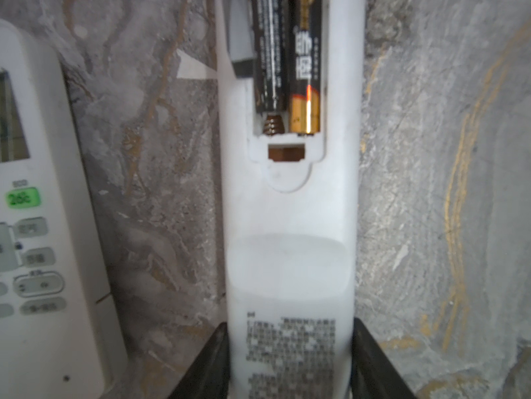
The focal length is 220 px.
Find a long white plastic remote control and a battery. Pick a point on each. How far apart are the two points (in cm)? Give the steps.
Long white plastic remote control: at (291, 201), depth ≈ 7.7 cm
Battery: at (305, 24), depth ≈ 6.9 cm
Difference across the image ≈ 5.2 cm
Depth difference = 7.7 − 6.9 = 0.8 cm
Distance = √(difference across the image² + depth difference²) = √(5.2² + 0.8²) = 5.3 cm
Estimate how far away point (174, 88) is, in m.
0.090
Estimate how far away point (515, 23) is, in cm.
8.6
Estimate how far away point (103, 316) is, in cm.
9.0
